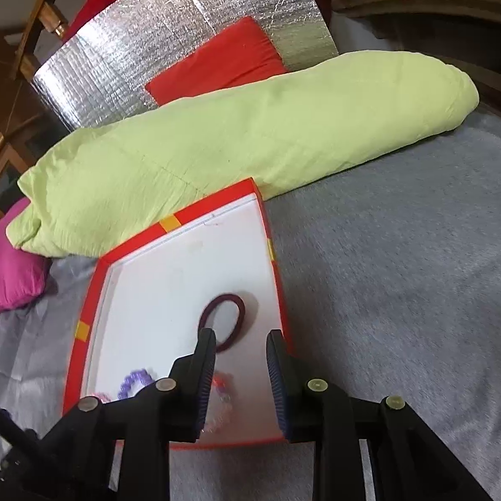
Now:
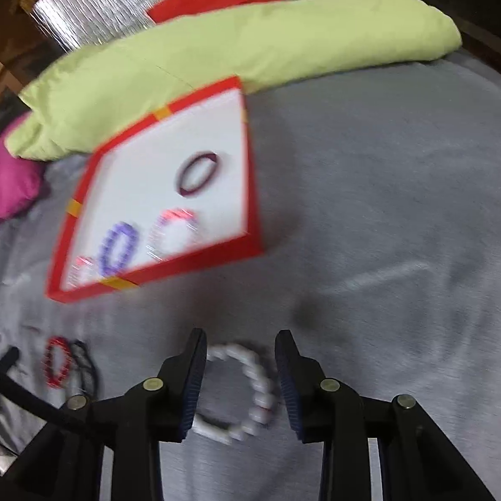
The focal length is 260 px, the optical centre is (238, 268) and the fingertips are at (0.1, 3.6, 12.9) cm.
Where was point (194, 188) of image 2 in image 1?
[220, 343]
